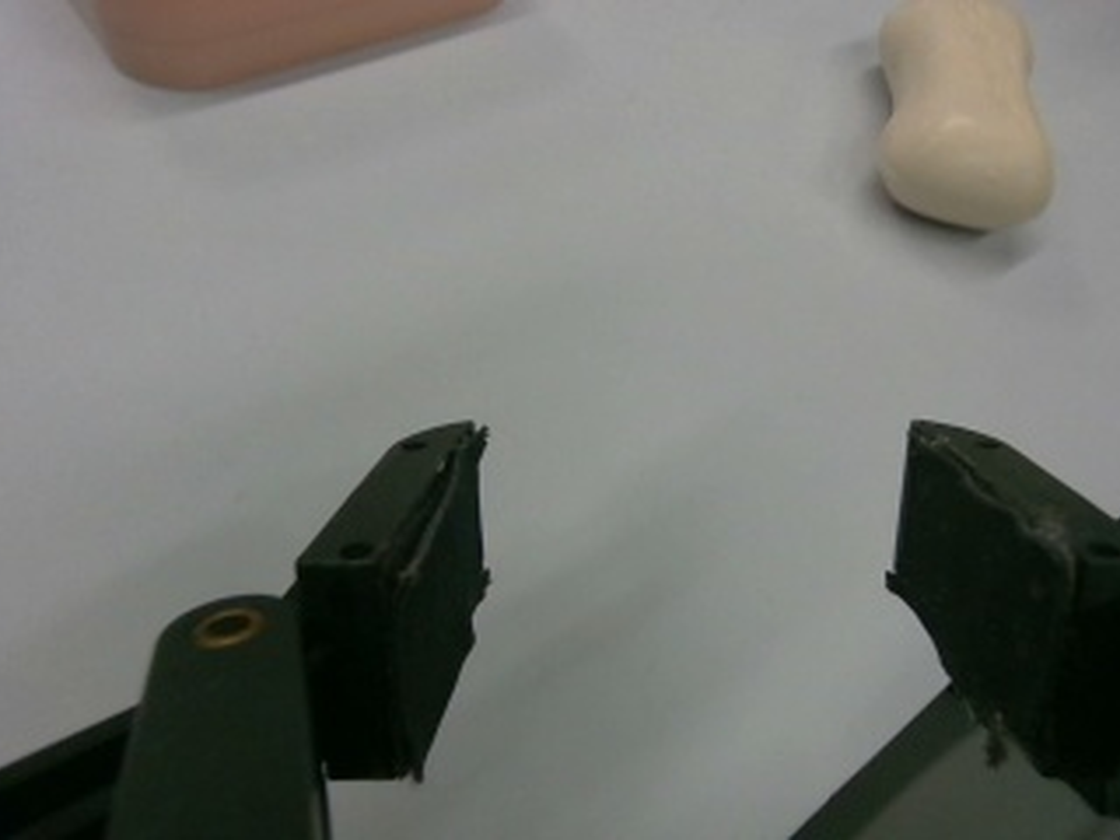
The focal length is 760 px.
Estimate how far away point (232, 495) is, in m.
0.152
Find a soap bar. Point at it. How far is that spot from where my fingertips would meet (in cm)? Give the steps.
Where the fingertips would meet: pixel (695, 470), depth ≈ 11.4 cm
Soap bar: pixel (960, 148), depth ≈ 20.9 cm
Forward = object depth − fingertip depth = 20.9 − 11.4 = 9.5 cm
Right of the fingertips ≈ 8.2 cm
Down from the fingertips ≈ -8.3 cm
Distance = √(forward² + right² + down²) = √(9.5² + 8.2² + (-8.3)²) = 15.0 cm
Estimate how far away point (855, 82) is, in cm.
26.4
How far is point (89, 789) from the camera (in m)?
0.062
